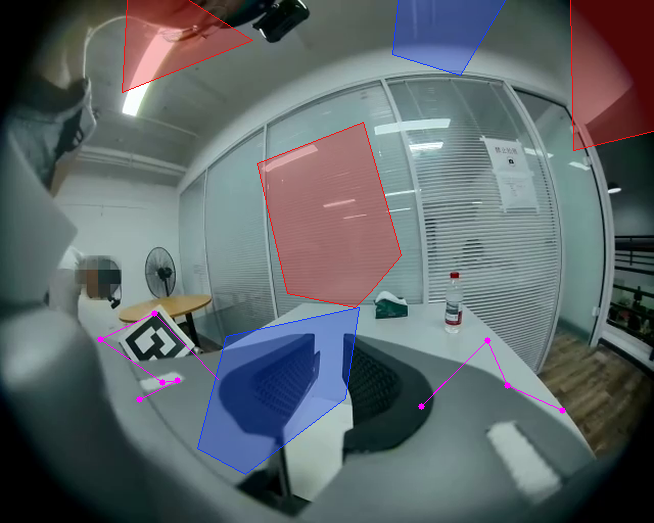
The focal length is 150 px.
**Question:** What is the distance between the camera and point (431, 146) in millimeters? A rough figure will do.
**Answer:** 688

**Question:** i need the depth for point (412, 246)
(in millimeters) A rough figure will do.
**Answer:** 798

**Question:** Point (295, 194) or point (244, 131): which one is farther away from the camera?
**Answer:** point (244, 131)

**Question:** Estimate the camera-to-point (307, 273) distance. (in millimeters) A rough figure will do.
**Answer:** 1062

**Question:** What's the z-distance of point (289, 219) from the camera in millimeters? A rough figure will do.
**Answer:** 1085

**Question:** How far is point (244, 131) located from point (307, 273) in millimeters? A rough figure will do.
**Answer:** 1661

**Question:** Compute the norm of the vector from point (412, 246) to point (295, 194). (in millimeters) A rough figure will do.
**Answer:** 845

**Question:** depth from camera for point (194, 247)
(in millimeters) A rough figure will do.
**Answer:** 1725

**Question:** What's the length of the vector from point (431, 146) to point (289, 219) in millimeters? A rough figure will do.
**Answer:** 1040

